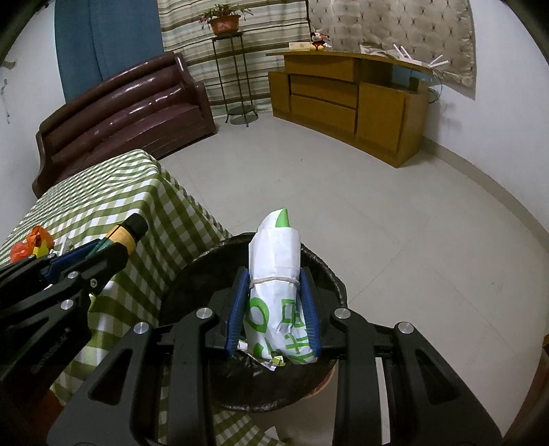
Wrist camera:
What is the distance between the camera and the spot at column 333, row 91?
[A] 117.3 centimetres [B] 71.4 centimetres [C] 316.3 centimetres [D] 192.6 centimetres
[A] 117.3 centimetres
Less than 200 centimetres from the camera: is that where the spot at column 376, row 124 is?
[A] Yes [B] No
[A] Yes
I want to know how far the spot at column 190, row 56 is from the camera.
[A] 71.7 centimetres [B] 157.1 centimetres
[B] 157.1 centimetres
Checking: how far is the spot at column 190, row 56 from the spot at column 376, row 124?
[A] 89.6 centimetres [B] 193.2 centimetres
[B] 193.2 centimetres
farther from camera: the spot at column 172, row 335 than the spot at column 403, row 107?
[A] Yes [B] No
[B] No
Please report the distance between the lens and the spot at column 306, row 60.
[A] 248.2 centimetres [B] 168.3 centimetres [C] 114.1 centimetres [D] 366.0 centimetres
[C] 114.1 centimetres
